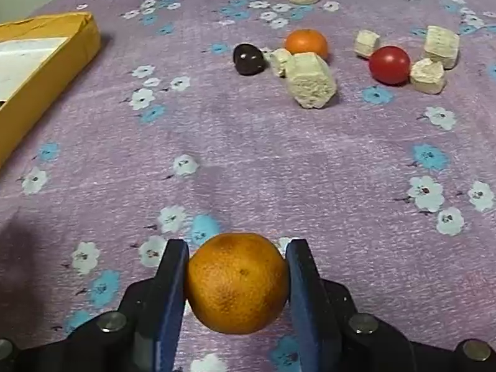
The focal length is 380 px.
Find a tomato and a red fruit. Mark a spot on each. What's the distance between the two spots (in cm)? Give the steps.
Tomato: at (306, 41), depth ≈ 28.3 cm
Red fruit: at (388, 63), depth ≈ 25.7 cm
Gap across the image ≈ 6.1 cm
Depth gap = 28.3 − 25.7 = 2.6 cm
Straight-line distance = √(gap across the image² + depth gap²) = √(6.1² + 2.6²) = 6.6 cm
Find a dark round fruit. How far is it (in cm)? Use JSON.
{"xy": [247, 58], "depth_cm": 29.5}
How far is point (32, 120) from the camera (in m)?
0.30
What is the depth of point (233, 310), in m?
0.09
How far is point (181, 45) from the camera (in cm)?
36.3
